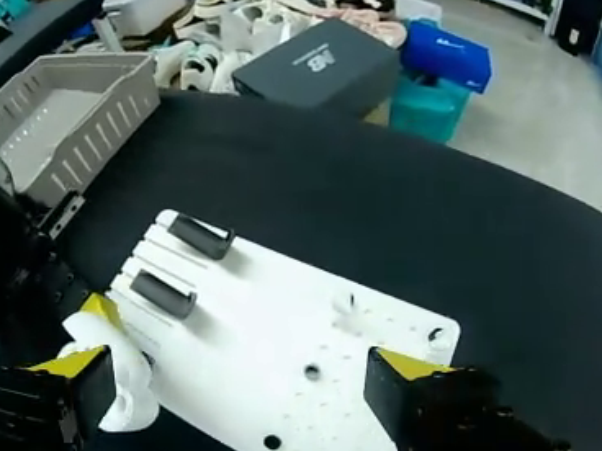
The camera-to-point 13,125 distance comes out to 46.0 cm.
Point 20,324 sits 13.5 cm from the camera.
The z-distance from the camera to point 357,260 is 29.7 cm.
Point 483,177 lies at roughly 33.6 cm from the camera.
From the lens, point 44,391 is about 5.5 cm away.
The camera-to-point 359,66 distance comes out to 65.6 cm.
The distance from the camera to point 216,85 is 75.9 cm.
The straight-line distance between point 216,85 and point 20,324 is 73.9 cm.
